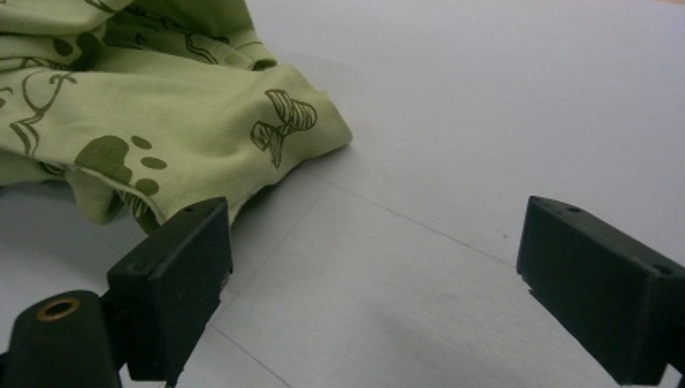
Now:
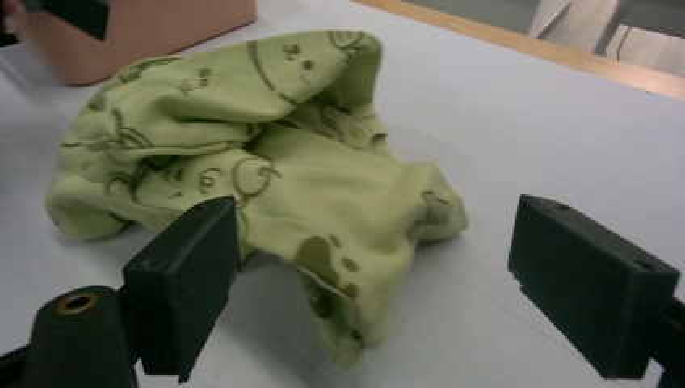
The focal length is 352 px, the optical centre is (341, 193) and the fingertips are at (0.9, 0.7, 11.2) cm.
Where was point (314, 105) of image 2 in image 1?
[175, 32]
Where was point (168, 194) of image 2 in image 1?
out of view
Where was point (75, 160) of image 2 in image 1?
out of view
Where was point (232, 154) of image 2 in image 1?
[28, 70]
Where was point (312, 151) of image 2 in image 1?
[153, 69]
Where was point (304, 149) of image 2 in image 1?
[144, 68]
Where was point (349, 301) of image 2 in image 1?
[146, 199]
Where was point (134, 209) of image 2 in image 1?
out of view
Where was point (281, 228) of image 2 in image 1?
[70, 134]
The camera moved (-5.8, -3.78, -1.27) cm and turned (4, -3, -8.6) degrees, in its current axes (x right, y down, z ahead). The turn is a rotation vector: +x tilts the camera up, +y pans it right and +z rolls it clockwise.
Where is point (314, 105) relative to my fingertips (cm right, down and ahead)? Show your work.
Match in image 1: (175, 32)
Lens distortion: small
Corrected for the turn = (175, 32) rotated by (-4, 3, 8.6) degrees = (224, 43)
Shift in x = 224 − 314 = -90 px
Pixels from centre = 224 − 341 = -117 px
Depth = (focal length × move right − pixels from centre × move ahead) ÷ shift = (352 × (-5.8) − (-117) × (-1.27)) ÷ (-90) = (-2041.6 − 148.59) ÷ (-90) = -2190.19 ÷ (-90) = 24.3 cm
Right of the camera = (x − centre x) × depth ÷ focal length = (314 − 341) × 24.3 ÷ 352 = -1.9 cm
Down from the camera = (y − centre y) × depth ÷ focal length = (105 − 193) × 24.3 ÷ 352 = -6.1 cm
From the fingertips = (right, down, depth) − fingertips = (-1.9, -6.1, 24.3) − (0.9, 0.7, 11.2) = (-2.8, -6.8, 13.1) cm
Would closing now pinch that exact spot? no
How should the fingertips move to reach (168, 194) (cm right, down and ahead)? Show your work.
Match in image 1: out of view, so can't triangulate
Depth by eye ≈ 15.4 cm
Right of the camera = (x − centre x) × depth ÷ focal length = (168 − 341) × 15.4 ÷ 352 = -7.6 cm
Down from the camera = (y − centre y) × depth ÷ focal length = (194 − 193) × 15.4 ÷ 352 = 0.0 cm
From the fingertips = (right, down, depth) − fingertips = (-7.6, 0.0, 15.4) − (0.9, 0.7, 11.2) = (-8.5, -0.7, 4.2) cm
Would closing now pinch that exact spot? no
